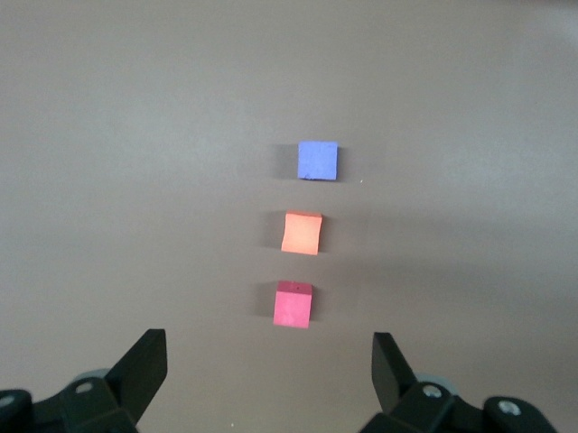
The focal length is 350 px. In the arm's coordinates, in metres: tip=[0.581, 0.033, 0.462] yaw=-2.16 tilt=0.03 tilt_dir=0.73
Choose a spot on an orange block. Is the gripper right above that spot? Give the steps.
Orange block: pixel (302, 225)
Spot straight below the gripper: (293, 238)
Error right in the picture ≈ 0.014 m
Error up in the picture ≈ 0.021 m
Picture right, in the arm's axes = (cos(yaw), sin(yaw)) = (cos(-2.16), sin(-2.16)) = (-0.556, -0.831)
Picture up, in the arm's axes = (-sin(yaw), cos(yaw)) = (0.831, -0.556)
Move = error right × picture right + error up × picture up = 0.014 × (-0.556, -0.831) + 0.021 × (0.831, -0.556) = (0.010, -0.023) m
Target = tip + move = (0.581, 0.033) + (0.010, -0.023) = (0.591, 0.010) m
Length of the move = √(0.010² + (-0.023)²) = 0.025 m
Lined up (within 0.02 m)? 0.025 ≥ 0.02, so no
